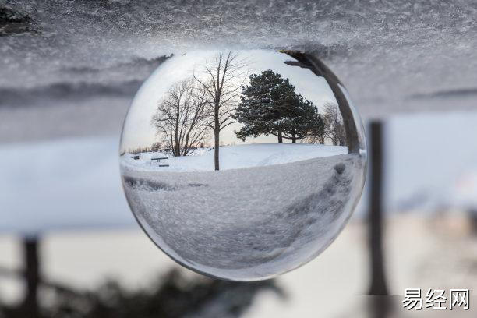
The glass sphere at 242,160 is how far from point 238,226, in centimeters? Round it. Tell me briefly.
approx 2 centimeters
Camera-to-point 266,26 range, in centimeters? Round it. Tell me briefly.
Somewhere near 23 centimeters.
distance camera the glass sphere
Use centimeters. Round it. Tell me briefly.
Roughly 23 centimeters from the viewpoint.
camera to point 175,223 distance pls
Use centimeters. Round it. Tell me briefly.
It's roughly 24 centimeters from the lens.
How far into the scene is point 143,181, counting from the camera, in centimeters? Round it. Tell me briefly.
The camera is 24 centimeters from point 143,181.
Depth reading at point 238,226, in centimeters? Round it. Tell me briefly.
The camera is 24 centimeters from point 238,226.
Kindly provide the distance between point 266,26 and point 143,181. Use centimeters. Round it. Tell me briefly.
Around 6 centimeters.
